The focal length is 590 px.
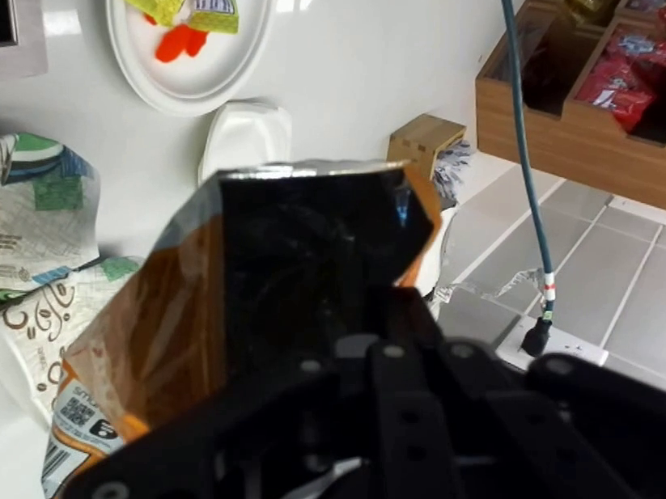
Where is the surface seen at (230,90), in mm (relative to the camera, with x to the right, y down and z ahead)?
(-75, -115, 429)

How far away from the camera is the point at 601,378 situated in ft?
0.398

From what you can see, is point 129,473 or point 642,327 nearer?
point 129,473

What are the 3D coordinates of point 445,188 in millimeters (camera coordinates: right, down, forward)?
(137, -74, 746)

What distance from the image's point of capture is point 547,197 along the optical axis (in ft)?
4.047

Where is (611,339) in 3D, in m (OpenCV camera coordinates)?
(0.372, 0.122, 0.832)

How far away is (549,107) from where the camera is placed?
910 millimetres

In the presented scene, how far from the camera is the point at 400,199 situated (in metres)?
0.171

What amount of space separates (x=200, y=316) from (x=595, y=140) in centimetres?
84.8

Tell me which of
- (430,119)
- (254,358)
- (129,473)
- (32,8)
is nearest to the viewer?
(129,473)

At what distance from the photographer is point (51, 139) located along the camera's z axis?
0.306m

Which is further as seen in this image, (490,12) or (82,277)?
(490,12)

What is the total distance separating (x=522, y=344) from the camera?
782 millimetres

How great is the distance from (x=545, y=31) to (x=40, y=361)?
2.842 feet

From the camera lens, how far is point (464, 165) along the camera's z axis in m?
0.762

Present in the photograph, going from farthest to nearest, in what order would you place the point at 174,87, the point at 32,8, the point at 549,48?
the point at 549,48
the point at 174,87
the point at 32,8

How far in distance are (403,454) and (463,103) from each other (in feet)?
2.819

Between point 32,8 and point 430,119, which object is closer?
point 32,8

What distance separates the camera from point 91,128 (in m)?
0.355

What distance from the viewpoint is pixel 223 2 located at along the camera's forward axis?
38.2cm

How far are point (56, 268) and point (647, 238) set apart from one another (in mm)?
1088

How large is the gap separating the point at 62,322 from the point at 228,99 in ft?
0.641

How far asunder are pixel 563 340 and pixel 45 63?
71.5 centimetres
